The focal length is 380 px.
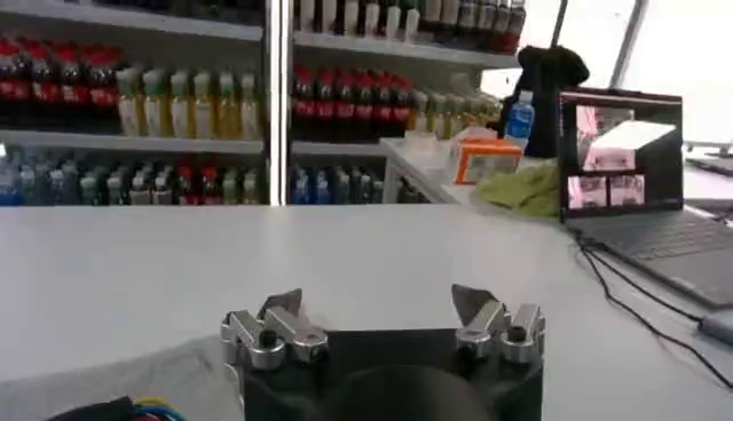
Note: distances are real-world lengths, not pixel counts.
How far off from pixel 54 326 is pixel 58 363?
52mm

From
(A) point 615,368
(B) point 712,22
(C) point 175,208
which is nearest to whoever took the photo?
(A) point 615,368

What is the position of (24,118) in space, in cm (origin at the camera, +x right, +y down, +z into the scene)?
(-103.9, -29.7, 112.6)

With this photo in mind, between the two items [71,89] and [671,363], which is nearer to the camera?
[671,363]

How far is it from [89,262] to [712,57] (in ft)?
11.16

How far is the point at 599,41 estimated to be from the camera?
2.20m

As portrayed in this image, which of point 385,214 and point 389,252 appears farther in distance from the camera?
point 385,214

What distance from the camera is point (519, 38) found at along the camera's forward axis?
1.45 m

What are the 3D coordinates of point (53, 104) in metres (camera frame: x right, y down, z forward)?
(-0.948, -0.337, 1.119)

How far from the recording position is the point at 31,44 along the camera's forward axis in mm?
1158

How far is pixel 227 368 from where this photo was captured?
0.30 metres

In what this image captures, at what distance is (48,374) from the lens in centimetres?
28.3

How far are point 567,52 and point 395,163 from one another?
0.74 meters

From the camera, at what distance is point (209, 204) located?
1.32 metres

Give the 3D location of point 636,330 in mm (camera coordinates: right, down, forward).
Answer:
(290, 123, 410)

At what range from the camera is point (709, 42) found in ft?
7.80

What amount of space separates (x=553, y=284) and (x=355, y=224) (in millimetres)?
290

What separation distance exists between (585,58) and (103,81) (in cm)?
240.4

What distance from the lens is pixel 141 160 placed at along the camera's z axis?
4.725 ft

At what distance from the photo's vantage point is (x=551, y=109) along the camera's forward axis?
46.87 inches

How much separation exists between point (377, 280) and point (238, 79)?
108.1cm

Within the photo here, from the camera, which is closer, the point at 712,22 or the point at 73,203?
the point at 73,203

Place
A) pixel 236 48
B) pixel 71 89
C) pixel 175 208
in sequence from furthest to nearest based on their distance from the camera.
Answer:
1. pixel 236 48
2. pixel 71 89
3. pixel 175 208
